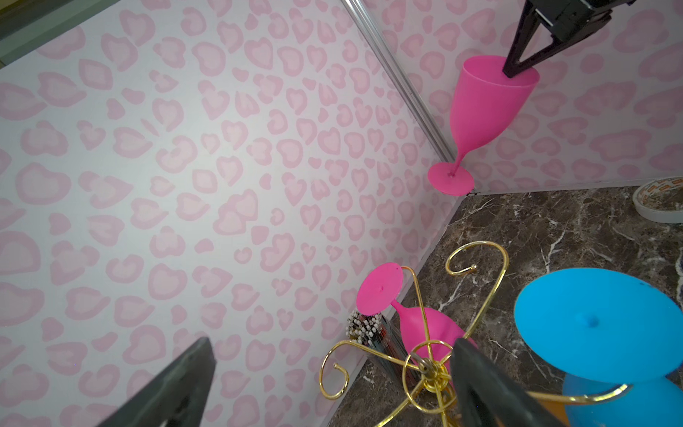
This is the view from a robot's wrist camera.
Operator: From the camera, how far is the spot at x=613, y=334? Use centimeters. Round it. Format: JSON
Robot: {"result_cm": 16}
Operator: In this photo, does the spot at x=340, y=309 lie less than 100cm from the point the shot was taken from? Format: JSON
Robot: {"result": true}
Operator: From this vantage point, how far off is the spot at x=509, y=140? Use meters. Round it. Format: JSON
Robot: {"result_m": 0.72}
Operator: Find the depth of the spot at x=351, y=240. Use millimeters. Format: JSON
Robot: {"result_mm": 711}
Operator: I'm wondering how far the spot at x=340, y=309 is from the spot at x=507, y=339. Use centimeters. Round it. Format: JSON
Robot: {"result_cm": 38}
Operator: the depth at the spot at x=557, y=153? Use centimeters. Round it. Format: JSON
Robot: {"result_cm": 67}
